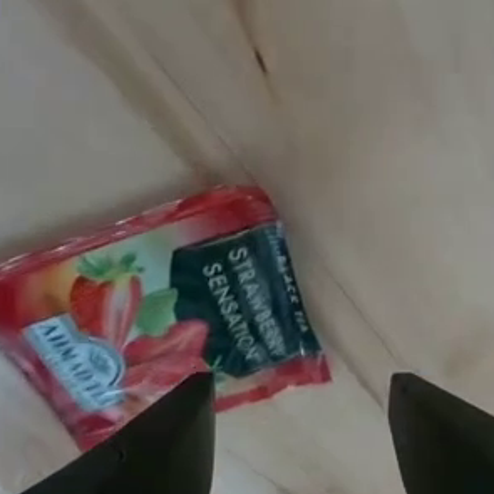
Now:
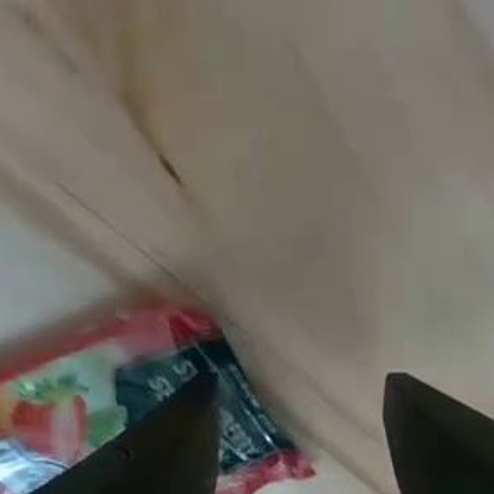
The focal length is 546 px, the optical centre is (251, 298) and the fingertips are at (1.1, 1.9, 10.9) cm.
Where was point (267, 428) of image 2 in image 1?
[299, 326]
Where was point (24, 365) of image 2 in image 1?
[91, 238]
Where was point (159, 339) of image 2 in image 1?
[219, 223]
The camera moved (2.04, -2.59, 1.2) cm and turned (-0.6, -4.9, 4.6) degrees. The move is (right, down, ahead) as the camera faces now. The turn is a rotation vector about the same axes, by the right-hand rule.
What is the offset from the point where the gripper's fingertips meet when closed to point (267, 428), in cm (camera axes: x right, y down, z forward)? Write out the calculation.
Same point in image 1: (299, 326)
Lens distortion: small
Without the rotation = (299, 326) rotated by (0.6, 4.9, -4.6) degrees = (348, 315)
Shift in y = 315 - 428 = -113 px
Pixels from centre = 315 - 298 = 17 px
Depth = (focal length × move down - pixels from centre × move ahead) / shift = (546 × (-2.59) - 17 × 1.2) / (-113) = (-1414.14 - 20.4) / (-113) = -1434.54 / (-113) = 12.7 cm
Right of the camera = (x - centre x) × depth / focal length = (267 - 251) × 12.7 / 546 = 0.4 cm
Down from the camera = (y - centre y) × depth / focal length = (428 - 298) × 12.7 / 546 = 3.0 cm
Offset = (right, down, depth) - fingertips = (0.4, 3.0, 12.7) - (1.1, 1.9, 10.9) = (-0.7, 1.1, 1.8) cm
If I closed now, would that point be between the fingertips? maybe
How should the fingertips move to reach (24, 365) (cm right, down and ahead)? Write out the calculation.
Same point in image 1: (91, 238)
Lens distortion: small
Without the rotation = (91, 238) rotated by (0.6, 4.9, -4.6) degrees = (136, 244)
Shift in y = 244 - 365 = -121 px
Pixels from centre = 244 - 298 = -54 px
Depth = (focal length × move down - pixels from centre × move ahead) / shift = (546 × (-2.59) - (-54) × 1.2) / (-121) = (-1414.14 - (-64.8)) / (-121) = -1349.34 / (-121) = 11.2 cm
Right of the camera = (x - centre x) × depth / focal length = (24 - 251) × 11.2 / 546 = -4.7 cm
Down from the camera = (y - centre y) × depth / focal length = (365 - 298) × 11.2 / 546 = 1.4 cm
Offset = (right, down, depth) - fingertips = (-4.7, 1.4, 11.2) - (1.1, 1.9, 10.9) = (-5.8, -0.5, 0.3) cm
If I closed now, would that point be between the fingertips? no
